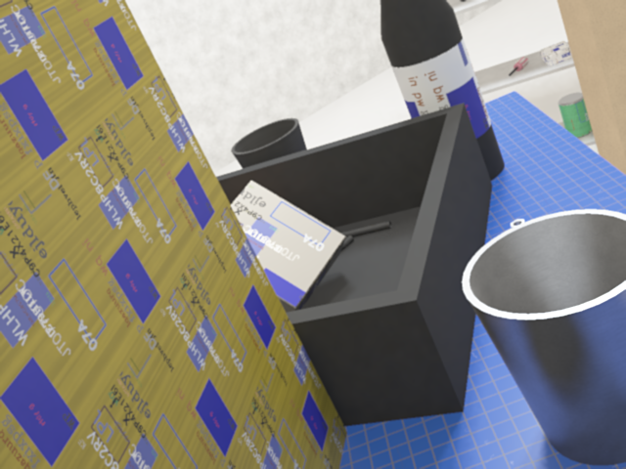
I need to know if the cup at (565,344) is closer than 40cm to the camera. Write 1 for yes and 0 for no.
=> 1
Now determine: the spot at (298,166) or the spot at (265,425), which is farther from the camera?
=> spot at (298,166)
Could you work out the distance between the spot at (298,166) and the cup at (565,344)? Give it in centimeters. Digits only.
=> 37.3
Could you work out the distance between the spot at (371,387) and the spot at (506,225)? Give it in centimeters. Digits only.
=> 20.0
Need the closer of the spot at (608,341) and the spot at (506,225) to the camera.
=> spot at (608,341)
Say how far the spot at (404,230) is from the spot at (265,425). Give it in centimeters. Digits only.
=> 29.4
